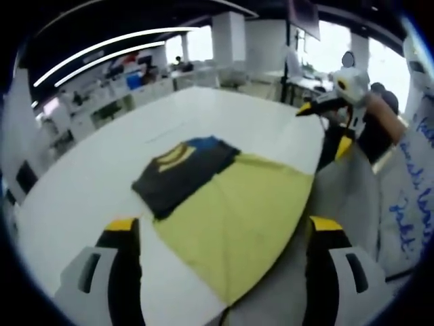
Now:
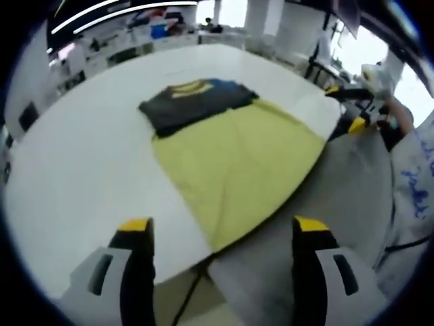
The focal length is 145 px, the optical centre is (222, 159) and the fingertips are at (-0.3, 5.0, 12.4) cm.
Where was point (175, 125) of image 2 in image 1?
[170, 207]
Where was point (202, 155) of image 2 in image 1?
[199, 231]
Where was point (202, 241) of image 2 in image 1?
[215, 299]
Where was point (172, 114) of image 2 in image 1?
[164, 193]
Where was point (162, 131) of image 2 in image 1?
[159, 213]
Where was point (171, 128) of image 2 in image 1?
[167, 210]
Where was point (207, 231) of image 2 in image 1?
[217, 290]
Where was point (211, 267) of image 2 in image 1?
[228, 320]
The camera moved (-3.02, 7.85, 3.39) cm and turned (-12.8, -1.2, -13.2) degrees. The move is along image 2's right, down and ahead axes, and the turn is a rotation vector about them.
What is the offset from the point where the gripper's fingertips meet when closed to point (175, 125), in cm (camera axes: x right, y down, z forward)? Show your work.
Same point in image 1: (170, 207)
Lens distortion: too large to triangulate
Depth ≈ 29.0 cm
Right of the camera ≈ -9.8 cm
Down from the camera ≈ -7.2 cm
Offset = (right, down, depth) - fingertips = (-9.8, -7.2, 29.0) - (-0.3, 5.0, 12.4) = (-9.5, -12.2, 16.6) cm
Would closing now pinch that exact spot? no
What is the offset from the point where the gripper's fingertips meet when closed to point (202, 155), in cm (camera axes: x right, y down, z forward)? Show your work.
Same point in image 1: (199, 231)
Lens distortion: too large to triangulate
Depth ≈ 26.1 cm
Right of the camera = (x - centre x) · depth / focal length = (202 - 222) · 26.1 / 145 = -3.6 cm
Down from the camera = (y - centre y) · depth / focal length = (155 - 159) · 26.1 / 145 = -0.7 cm
Offset = (right, down, depth) - fingertips = (-3.6, -0.7, 26.1) - (-0.3, 5.0, 12.4) = (-3.3, -5.7, 13.7) cm
Would closing now pinch that exact spot? no
